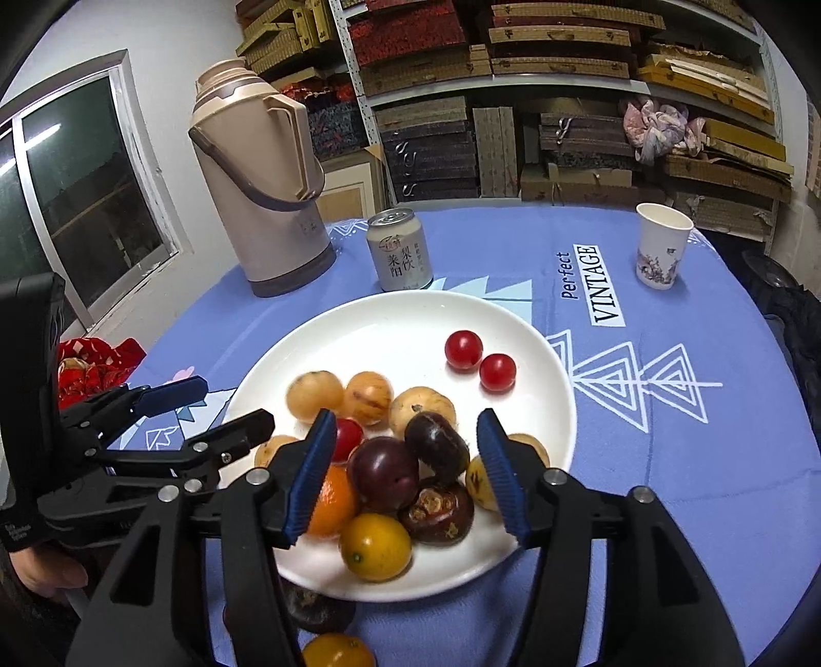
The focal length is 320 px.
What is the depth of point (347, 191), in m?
1.263
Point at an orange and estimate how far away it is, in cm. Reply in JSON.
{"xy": [334, 508], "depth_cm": 14.5}
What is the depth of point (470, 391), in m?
0.232
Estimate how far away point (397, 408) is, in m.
0.199
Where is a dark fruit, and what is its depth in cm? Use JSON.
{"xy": [383, 469], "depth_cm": 14.1}
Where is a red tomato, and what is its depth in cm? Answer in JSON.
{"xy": [463, 346], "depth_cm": 23.5}
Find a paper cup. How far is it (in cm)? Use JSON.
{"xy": [665, 228], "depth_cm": 22.3}
